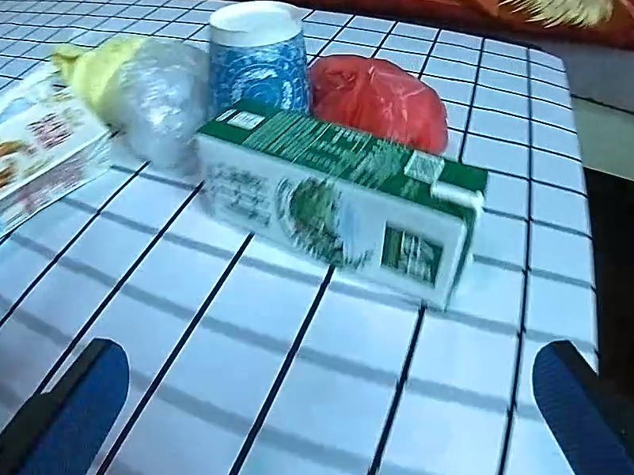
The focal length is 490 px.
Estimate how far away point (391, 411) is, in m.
0.172
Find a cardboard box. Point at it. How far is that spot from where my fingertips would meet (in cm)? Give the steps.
Where the fingertips would meet: at (333, 336), depth ≈ 12.9 cm
Cardboard box: at (378, 209), depth ≈ 19.2 cm
Forward = object depth − fingertip depth = 19.2 − 12.9 = 6.3 cm
Right of the fingertips ≈ 1.9 cm
Down from the fingertips ≈ -3.4 cm
Distance = √(forward² + right² + down²) = √(6.3² + 1.9² + (-3.4)²) = 7.4 cm
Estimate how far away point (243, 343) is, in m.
0.195
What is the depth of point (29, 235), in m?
0.239
